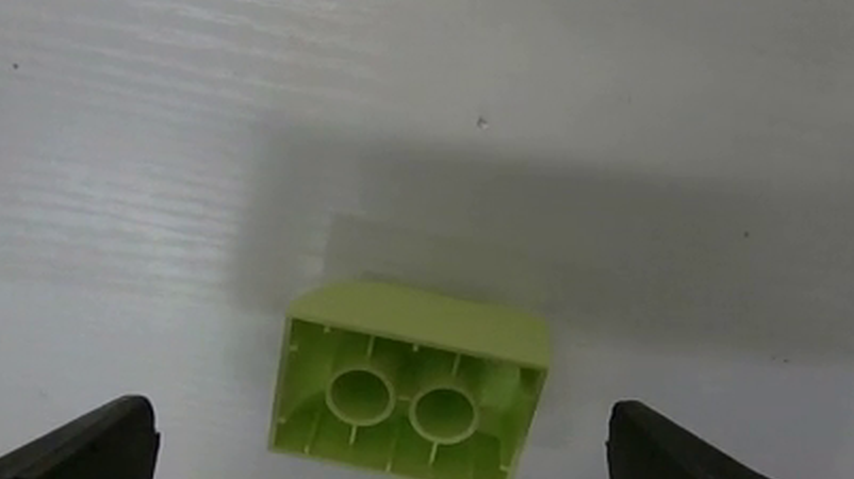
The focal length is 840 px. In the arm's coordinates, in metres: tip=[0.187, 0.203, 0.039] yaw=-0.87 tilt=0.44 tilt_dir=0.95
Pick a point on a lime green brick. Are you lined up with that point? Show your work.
Lime green brick: at (407, 382)
Where the gripper would land: (383, 398)
Gap right in the picture ≈ 0.005 m
Gap up in the picture ≈ 0.003 m
Picture right, in the arm's axes = (cos(yaw), sin(yaw)) = (cos(-0.87), sin(-0.87)) = (0.645, -0.764)
Picture up, in the arm's axes = (-sin(yaw), cos(yaw)) = (0.764, 0.645)
Move = gap right · picture right + gap up · picture up = 0.005 · (0.645, -0.764) + 0.003 · (0.764, 0.645) = (0.006, -0.002) m
Goal = tip + move = (0.187, 0.203) + (0.006, -0.002) = (0.193, 0.201) m
Length of the move = √(0.006² + (-0.002)²) = 0.006 m
Lined up (within 0.02 m)? 0.006 < 0.02, so yes
